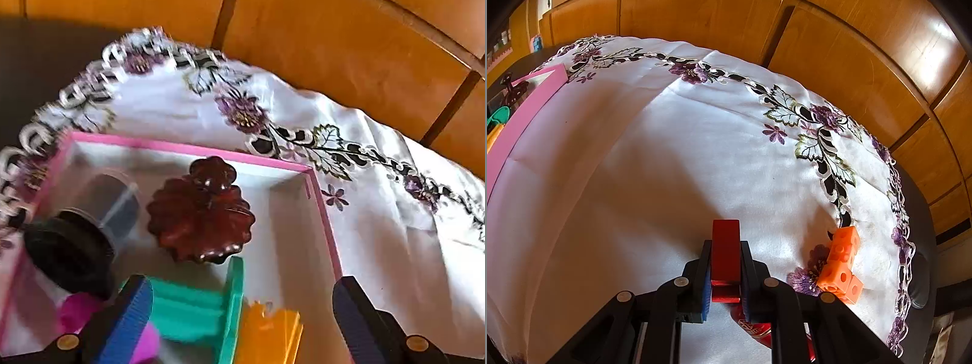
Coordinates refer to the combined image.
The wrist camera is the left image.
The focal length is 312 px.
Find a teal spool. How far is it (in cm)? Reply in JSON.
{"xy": [203, 318], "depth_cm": 14.0}
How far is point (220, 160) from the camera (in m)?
0.17
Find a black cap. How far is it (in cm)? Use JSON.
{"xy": [76, 247], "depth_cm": 13.6}
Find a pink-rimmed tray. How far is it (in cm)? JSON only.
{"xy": [319, 214], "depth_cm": 21.6}
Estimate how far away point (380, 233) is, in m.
0.27
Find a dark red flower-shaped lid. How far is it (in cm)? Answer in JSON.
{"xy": [202, 217], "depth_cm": 17.7}
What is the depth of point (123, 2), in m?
0.38
